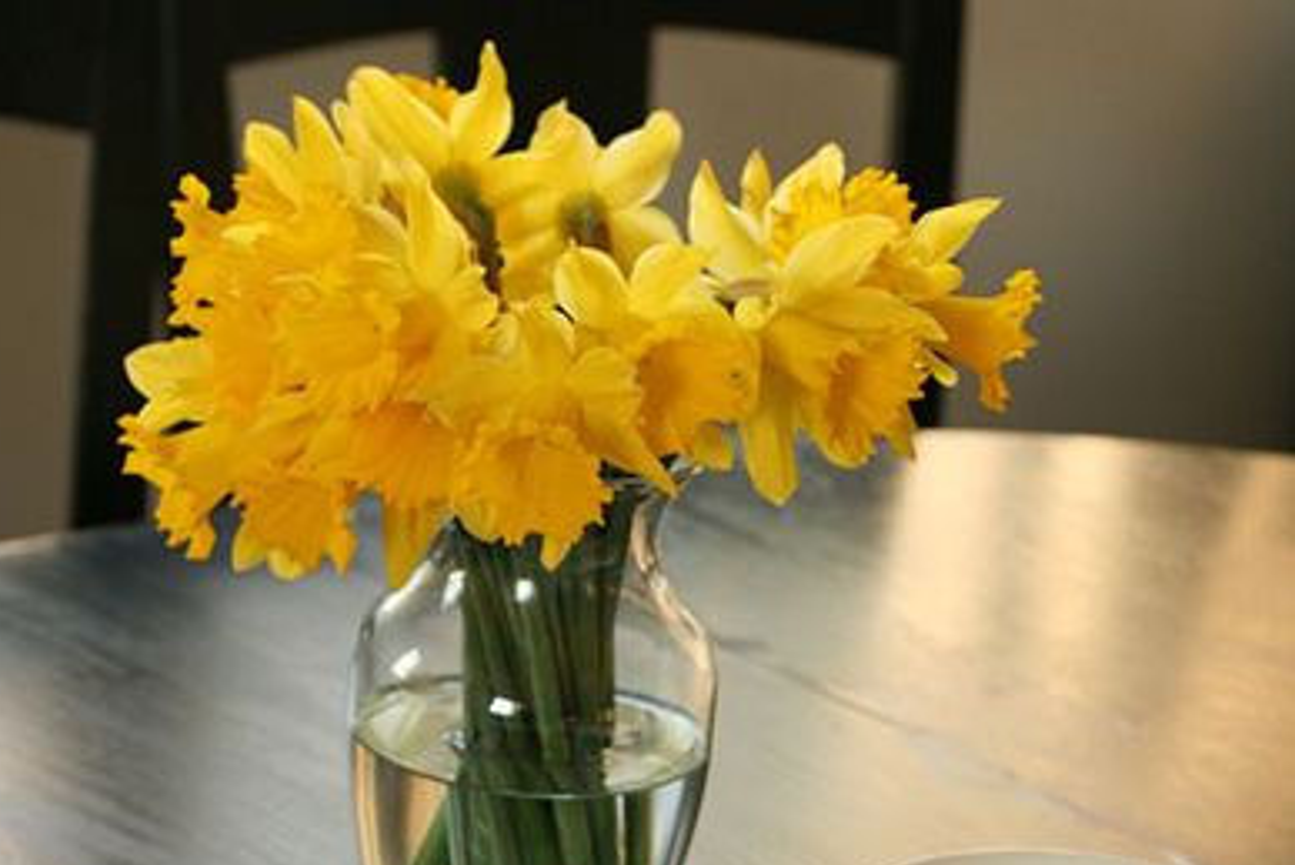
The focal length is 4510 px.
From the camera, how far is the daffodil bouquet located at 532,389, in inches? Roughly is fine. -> about 51 in
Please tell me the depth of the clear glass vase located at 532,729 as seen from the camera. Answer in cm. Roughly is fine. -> about 144 cm
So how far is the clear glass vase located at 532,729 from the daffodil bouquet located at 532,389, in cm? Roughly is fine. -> about 17 cm
